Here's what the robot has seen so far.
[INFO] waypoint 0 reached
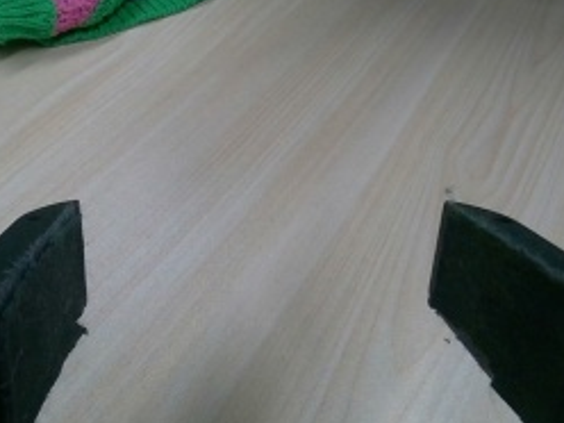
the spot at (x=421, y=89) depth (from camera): 10 in
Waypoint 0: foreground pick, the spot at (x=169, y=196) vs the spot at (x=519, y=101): The spot at (x=169, y=196)
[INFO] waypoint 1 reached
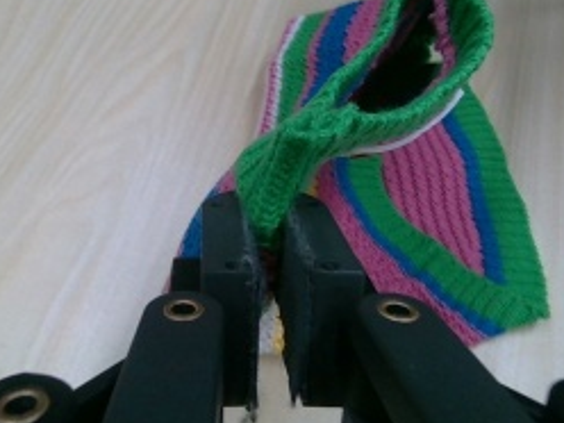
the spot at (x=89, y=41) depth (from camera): 11 in
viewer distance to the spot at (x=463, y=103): 10 in
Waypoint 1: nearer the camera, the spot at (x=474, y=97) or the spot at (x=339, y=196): The spot at (x=339, y=196)
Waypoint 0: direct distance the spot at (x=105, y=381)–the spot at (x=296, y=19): 8 in
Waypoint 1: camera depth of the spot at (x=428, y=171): 9 in
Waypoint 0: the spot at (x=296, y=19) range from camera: 10 in
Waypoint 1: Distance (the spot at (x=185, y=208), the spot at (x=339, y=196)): 3 in
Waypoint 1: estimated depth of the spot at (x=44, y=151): 10 in
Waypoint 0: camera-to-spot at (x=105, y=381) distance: 5 in
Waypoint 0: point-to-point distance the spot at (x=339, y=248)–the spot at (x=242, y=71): 4 in
